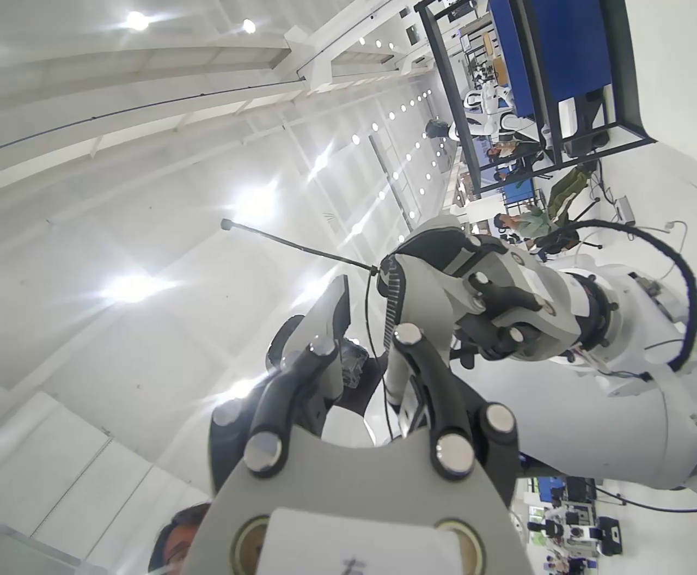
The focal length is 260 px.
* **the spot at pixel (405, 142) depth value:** 7.94 meters
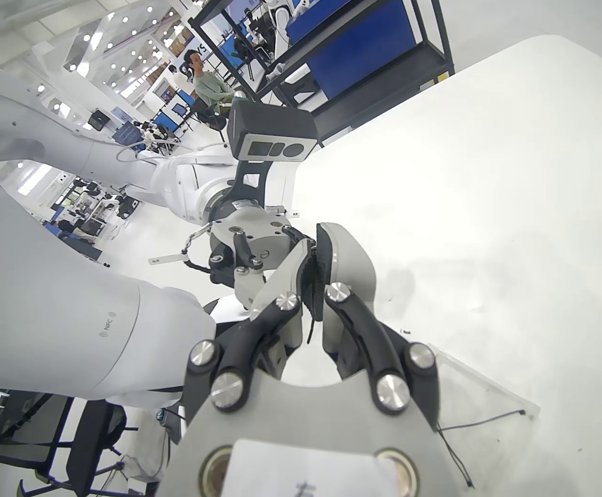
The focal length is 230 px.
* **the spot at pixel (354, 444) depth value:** 0.05 meters
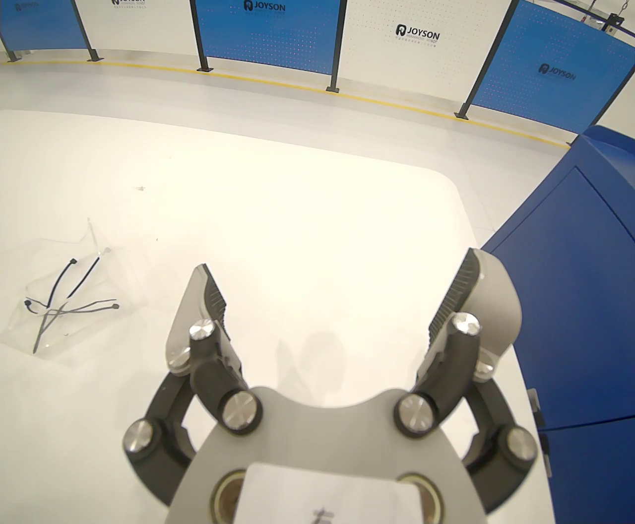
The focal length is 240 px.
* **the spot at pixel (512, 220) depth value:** 0.38 meters
